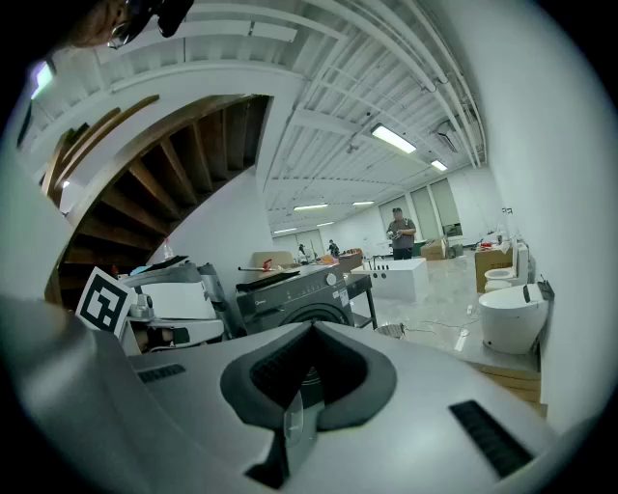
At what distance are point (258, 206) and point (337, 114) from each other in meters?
1.996

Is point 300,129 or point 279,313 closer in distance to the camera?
point 279,313

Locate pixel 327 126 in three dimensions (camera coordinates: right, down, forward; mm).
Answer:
(230, -1704, 1707)

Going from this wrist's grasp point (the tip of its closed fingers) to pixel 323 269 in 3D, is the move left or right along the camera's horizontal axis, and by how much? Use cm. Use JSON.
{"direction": "right", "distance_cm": 7.7}

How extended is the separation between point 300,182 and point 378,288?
321.7 cm

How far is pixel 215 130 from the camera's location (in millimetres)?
1129

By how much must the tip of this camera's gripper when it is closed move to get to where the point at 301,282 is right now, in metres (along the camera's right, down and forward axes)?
(-0.047, 0.139, 0.695)

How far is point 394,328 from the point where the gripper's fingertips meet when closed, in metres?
1.594

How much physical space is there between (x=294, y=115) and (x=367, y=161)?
2.549 m

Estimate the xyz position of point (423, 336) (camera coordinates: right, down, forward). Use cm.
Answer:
(137.1, 108.5, 136.8)

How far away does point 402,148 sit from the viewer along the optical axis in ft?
7.039

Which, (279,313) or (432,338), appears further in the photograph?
(432,338)

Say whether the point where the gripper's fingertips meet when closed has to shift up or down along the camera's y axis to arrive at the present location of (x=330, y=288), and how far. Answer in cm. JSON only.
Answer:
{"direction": "down", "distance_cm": 19.4}

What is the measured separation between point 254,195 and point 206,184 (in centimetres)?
85.1

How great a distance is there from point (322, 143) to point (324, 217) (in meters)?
3.373

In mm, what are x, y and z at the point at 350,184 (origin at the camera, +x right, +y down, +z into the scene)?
(1237, -2027, 4399)

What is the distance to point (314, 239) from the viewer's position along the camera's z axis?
598.1 centimetres

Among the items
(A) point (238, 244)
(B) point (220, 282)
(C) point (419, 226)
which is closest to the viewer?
(B) point (220, 282)

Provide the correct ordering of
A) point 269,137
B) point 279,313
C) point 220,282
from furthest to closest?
point 220,282, point 269,137, point 279,313

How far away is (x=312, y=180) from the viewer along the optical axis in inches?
146.62

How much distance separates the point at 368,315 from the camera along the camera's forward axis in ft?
7.392

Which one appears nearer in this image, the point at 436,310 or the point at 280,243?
the point at 436,310

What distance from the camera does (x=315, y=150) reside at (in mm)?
2567

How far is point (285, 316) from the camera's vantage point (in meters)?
0.737

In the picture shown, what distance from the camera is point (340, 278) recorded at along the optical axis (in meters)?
0.920

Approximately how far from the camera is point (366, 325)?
5.648 ft

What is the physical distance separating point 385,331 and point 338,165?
11.429ft
